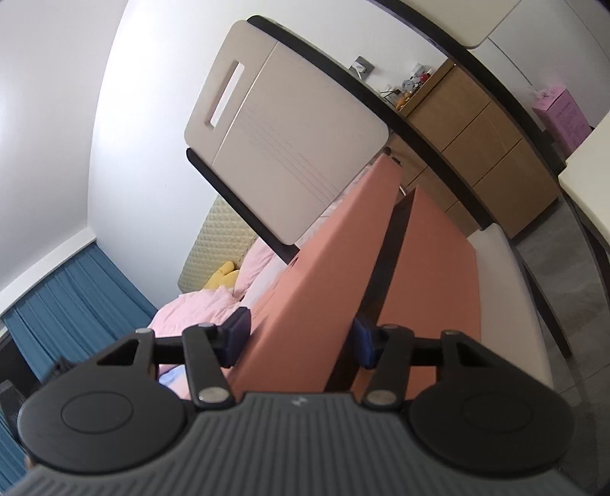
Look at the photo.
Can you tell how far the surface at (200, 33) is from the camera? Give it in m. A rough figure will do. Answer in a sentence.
From the lens, the surface at (200, 33) is about 1.20 m away.
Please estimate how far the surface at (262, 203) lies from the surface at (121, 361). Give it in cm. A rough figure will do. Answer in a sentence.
The surface at (262, 203) and the surface at (121, 361) sit about 47 cm from each other.
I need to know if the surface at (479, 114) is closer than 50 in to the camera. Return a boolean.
True
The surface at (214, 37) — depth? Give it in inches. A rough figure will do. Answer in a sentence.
The z-distance from the camera to the surface at (214, 37) is 47 in.
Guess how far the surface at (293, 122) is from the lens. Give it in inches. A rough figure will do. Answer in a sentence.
From the viewpoint of this photo, the surface at (293, 122) is 16 in away.
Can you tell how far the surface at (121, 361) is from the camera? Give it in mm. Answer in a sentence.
The camera is separated from the surface at (121, 361) by 73 mm.
